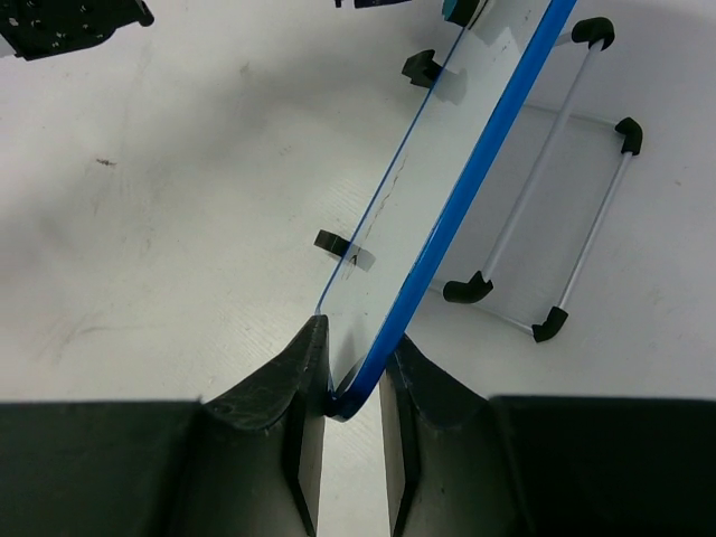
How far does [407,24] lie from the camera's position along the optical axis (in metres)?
0.360

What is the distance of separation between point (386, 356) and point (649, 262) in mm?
246

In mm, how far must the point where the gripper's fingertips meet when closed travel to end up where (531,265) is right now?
192

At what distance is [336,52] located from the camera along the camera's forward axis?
377 mm

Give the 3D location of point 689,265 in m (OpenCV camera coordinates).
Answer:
(0.206, -0.001, 0.268)

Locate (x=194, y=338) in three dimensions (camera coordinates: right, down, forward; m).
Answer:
(-0.136, 0.060, 0.369)

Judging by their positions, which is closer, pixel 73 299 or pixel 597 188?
pixel 597 188

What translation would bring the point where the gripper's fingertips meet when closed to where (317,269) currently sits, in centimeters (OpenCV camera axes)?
(-2.7, -1.7, 19.6)

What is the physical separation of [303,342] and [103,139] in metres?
0.436

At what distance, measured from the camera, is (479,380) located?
29.4 cm

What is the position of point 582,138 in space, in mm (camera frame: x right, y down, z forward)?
(156, -89, 301)

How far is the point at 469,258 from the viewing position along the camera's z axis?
1.016 ft

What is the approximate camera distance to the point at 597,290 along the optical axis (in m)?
0.281

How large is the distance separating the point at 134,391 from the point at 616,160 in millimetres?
416

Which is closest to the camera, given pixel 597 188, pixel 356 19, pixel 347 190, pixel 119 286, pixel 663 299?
pixel 663 299

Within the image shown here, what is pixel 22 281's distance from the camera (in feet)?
1.453

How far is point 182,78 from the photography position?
0.426m

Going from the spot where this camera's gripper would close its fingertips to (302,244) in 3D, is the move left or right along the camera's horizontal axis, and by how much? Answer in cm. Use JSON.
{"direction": "left", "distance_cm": 3.9}

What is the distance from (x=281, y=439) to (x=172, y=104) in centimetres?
44.7

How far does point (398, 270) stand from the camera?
4.80 inches

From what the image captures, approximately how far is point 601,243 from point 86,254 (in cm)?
44.3

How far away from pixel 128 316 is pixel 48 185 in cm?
18.6

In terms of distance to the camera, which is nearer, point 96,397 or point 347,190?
point 347,190

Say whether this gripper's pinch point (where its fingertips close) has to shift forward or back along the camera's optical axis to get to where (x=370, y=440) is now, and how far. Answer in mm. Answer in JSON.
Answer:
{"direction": "forward", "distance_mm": 159}

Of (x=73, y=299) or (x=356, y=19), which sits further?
(x=73, y=299)

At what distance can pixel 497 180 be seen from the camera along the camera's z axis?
12.34 inches

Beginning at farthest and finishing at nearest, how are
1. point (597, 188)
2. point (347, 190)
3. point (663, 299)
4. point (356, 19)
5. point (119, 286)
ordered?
point (119, 286) > point (356, 19) > point (347, 190) > point (597, 188) > point (663, 299)
